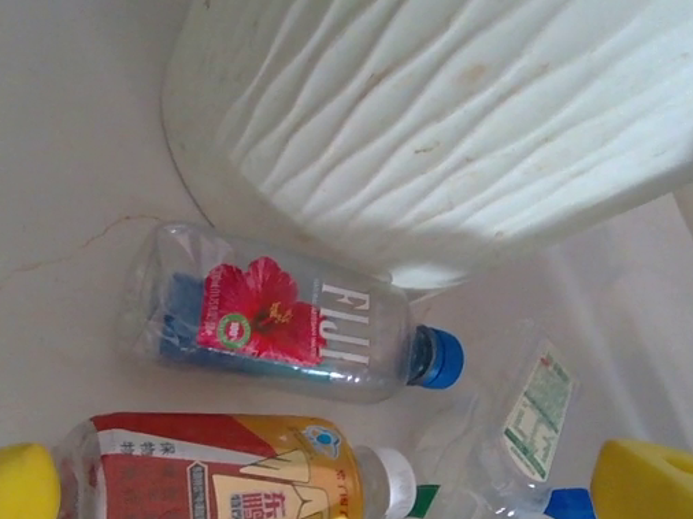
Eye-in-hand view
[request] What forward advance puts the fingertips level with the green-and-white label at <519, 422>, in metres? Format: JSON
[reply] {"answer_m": 0.125}
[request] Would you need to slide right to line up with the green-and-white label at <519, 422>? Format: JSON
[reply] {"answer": true}
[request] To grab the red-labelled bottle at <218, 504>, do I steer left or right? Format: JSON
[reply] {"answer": "left"}
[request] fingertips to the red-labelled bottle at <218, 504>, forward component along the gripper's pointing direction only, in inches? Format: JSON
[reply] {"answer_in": 1.7}
